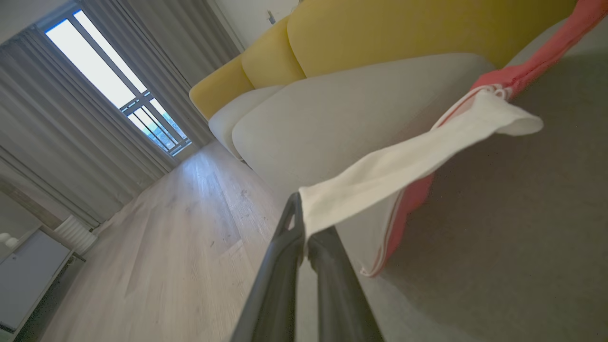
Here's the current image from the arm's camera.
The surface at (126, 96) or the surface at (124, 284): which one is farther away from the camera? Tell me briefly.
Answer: Looks like the surface at (126, 96).
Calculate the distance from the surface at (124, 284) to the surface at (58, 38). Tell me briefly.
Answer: approx 9.8 feet
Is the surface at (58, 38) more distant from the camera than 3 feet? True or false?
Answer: true
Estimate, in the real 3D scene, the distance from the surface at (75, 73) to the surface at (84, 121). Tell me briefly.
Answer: My estimate is 1.7 feet.
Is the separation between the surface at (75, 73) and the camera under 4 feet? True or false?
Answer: false
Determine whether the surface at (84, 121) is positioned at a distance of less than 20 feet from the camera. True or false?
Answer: true
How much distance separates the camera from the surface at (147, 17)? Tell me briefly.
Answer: About 8.4 feet from the camera.
